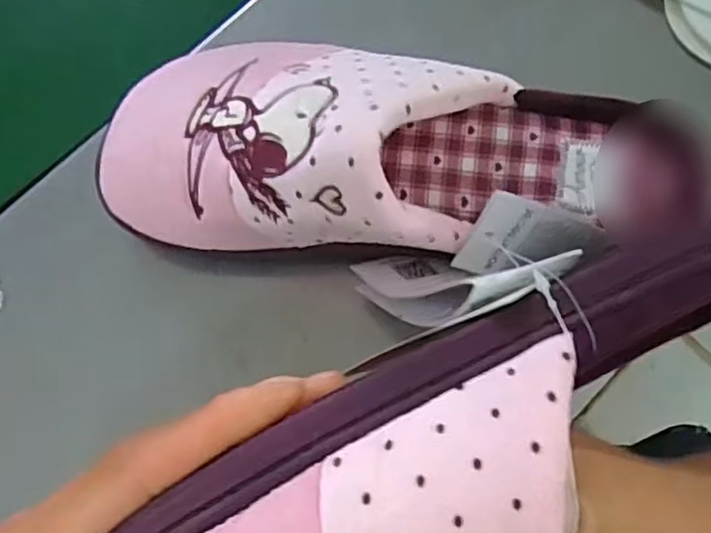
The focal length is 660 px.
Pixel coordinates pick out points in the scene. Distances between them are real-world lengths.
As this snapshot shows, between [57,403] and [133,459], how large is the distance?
0.150 metres

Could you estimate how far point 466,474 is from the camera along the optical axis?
166mm

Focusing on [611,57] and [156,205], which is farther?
[611,57]

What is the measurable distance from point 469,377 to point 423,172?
11.8cm

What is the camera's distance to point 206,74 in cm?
28.5

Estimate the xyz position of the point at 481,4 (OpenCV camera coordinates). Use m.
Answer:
(0.066, -0.137, 0.345)

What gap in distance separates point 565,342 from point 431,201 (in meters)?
0.108

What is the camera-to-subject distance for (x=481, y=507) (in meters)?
0.163

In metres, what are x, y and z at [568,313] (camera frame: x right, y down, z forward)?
(0.062, 0.014, 0.188)

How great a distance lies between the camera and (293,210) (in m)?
0.240

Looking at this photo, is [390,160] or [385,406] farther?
[390,160]

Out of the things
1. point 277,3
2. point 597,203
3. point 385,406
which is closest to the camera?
point 385,406

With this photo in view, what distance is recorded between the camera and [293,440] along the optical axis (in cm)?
18.2

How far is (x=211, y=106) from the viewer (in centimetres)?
26.6

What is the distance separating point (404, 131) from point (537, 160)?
0.059 m

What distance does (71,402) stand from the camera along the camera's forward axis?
308 mm

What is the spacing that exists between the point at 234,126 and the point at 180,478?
133 mm

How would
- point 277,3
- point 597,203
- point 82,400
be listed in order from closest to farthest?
point 597,203
point 82,400
point 277,3

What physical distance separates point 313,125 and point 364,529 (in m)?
0.136

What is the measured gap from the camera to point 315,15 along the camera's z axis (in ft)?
1.149

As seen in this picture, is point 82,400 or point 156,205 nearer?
point 156,205

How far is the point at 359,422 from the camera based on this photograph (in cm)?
18.4

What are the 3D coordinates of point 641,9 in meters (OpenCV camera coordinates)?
(0.142, -0.127, 0.321)
